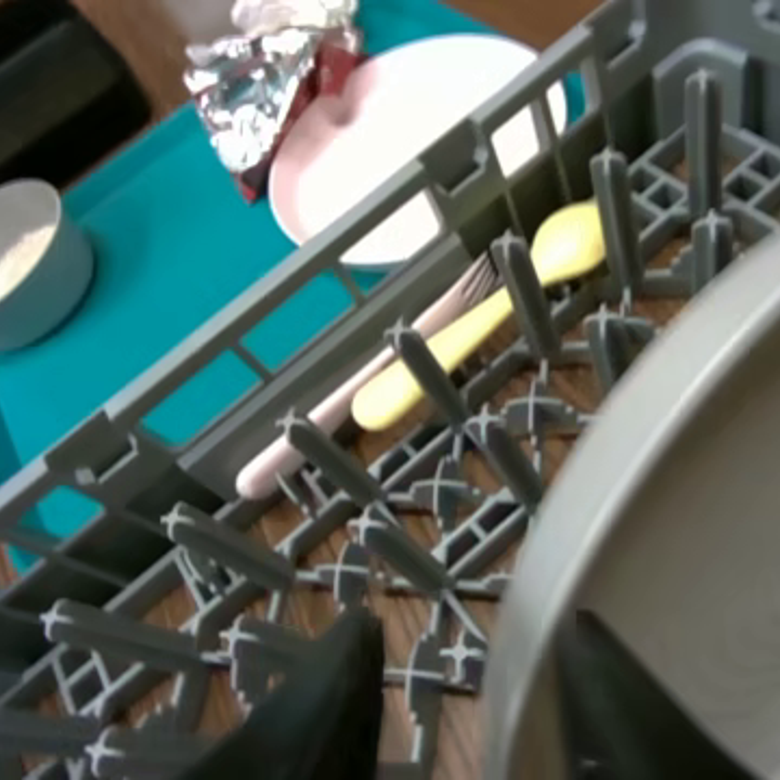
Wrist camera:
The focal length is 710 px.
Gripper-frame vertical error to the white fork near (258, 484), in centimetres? Down by 10.1 cm.
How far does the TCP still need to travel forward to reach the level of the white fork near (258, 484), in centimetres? Roughly 19.8 cm.
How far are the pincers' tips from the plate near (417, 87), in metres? Roughly 0.436 m.
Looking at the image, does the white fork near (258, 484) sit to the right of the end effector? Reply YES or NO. NO.
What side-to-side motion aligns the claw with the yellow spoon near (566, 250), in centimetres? Right by 4.3 cm.
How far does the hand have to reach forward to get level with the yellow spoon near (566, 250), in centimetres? Roughly 24.1 cm.
